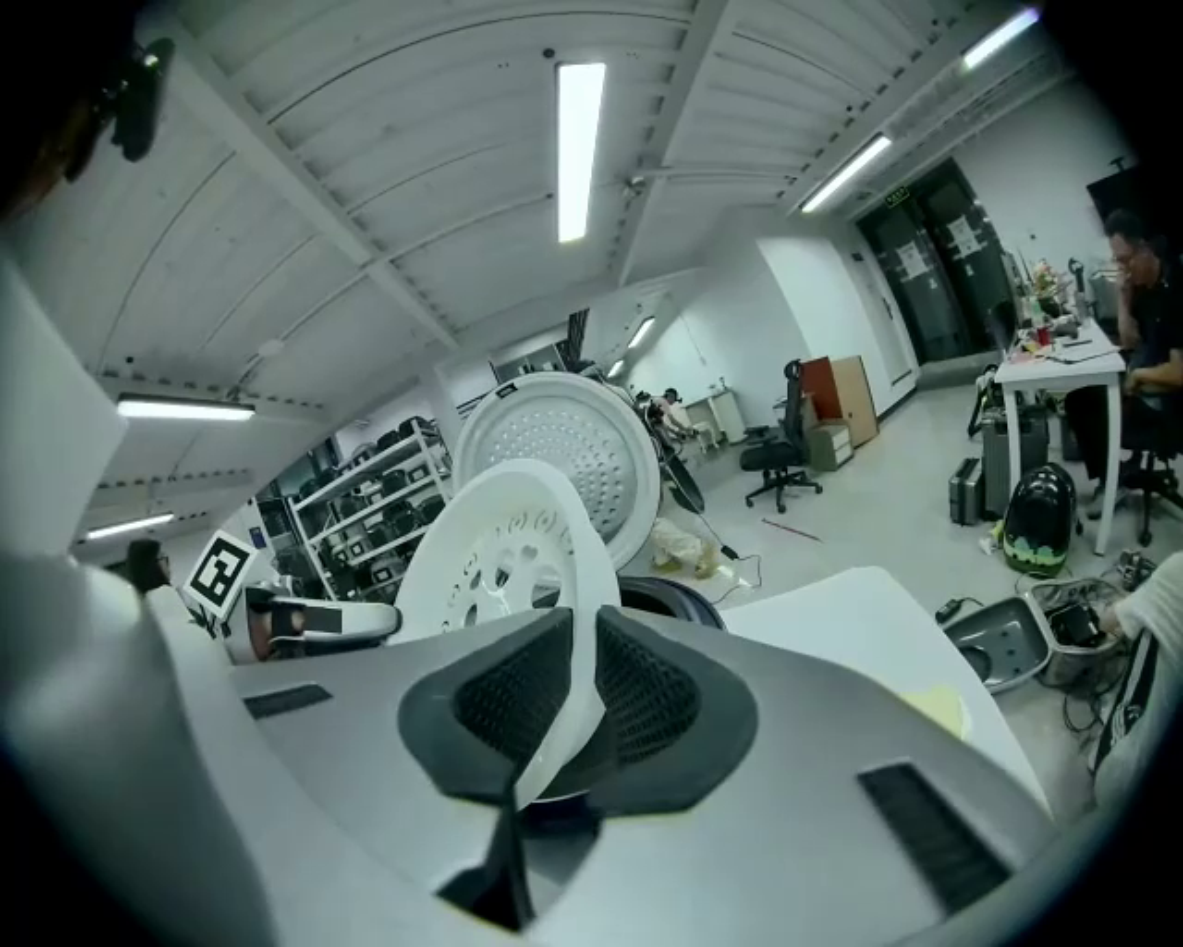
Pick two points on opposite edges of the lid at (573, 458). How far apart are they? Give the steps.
Real size: about 25.1 cm
Edge pixels: (475, 411), (658, 499)
Size in pixels = sqrt((658 - 475)^2 + (499 - 411)^2) = 203 px
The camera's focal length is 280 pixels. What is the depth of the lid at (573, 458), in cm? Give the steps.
Distance from the camera = focal length * real size / size in pixels = 280 * 25.1 / 203 = 34.6 cm
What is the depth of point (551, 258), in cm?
232.0
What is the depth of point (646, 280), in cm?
299.8
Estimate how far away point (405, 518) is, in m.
2.631
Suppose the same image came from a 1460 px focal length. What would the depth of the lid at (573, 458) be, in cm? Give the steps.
Distance from the camera = focal length * real size / size in pixels = 1460 * 25.1 / 203 = 180.5 cm
